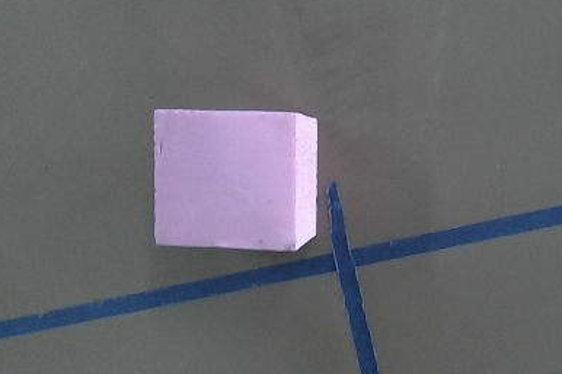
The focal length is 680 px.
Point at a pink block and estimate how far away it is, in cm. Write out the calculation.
Position in the image: (236, 184)
Edges: (233, 246), (236, 110)
Apparent span = sqrt((236 - 233)^2 + (246 - 110)^2) = 136 px
Physical span: about 5.7 cm
Depth = focal length * physical span / apparent span = 680 * 5.7 / 136 = 28.5 cm
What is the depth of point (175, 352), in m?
0.354
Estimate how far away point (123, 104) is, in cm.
34.7
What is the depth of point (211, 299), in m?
0.350
